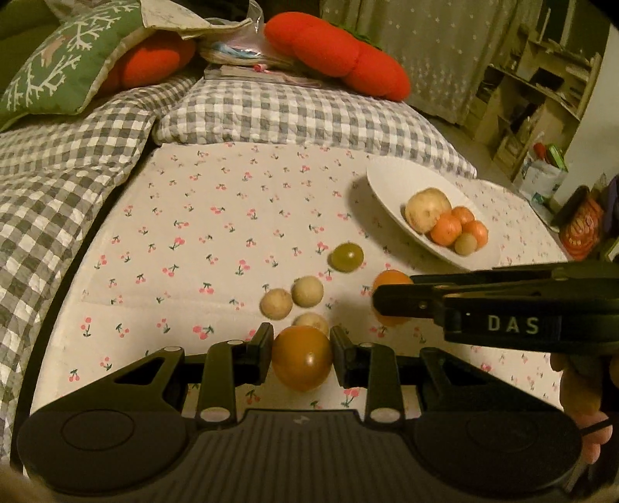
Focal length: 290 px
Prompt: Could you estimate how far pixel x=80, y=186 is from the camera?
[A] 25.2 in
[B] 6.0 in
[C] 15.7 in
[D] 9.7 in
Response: D

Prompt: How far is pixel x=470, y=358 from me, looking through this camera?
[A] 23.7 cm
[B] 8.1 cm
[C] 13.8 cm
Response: A

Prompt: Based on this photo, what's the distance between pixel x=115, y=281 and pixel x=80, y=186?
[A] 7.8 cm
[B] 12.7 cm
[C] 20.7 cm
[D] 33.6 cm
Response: B

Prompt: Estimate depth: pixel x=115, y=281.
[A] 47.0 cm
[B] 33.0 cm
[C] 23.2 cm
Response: C

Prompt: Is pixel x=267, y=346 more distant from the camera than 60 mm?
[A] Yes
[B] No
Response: A

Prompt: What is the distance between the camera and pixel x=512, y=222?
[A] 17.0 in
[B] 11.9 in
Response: A

